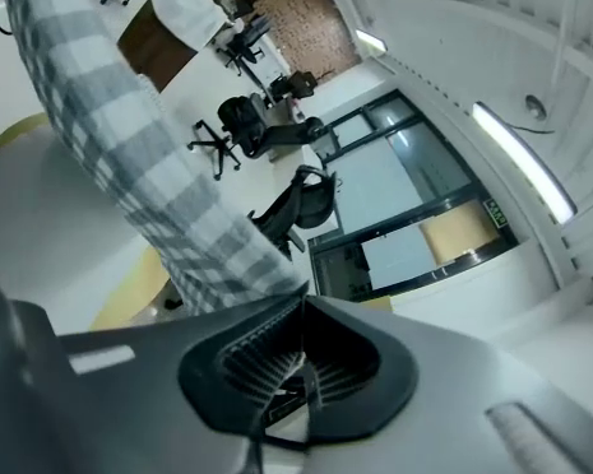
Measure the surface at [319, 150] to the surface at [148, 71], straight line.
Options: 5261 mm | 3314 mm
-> 3314 mm
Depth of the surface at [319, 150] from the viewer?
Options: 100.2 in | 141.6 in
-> 141.6 in
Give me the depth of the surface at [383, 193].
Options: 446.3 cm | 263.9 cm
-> 263.9 cm
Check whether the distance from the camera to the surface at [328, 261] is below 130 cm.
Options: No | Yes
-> No
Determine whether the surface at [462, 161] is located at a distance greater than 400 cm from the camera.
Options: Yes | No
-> No
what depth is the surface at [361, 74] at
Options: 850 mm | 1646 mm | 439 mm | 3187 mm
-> 3187 mm
